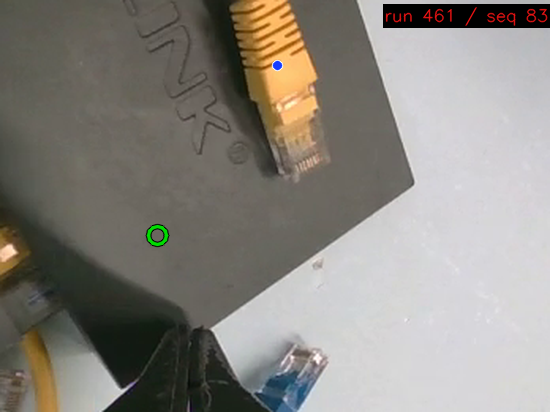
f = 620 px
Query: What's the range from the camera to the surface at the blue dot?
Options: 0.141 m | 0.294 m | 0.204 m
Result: 0.141 m
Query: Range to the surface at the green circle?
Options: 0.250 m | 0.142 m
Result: 0.142 m
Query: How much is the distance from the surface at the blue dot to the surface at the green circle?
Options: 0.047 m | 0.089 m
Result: 0.047 m
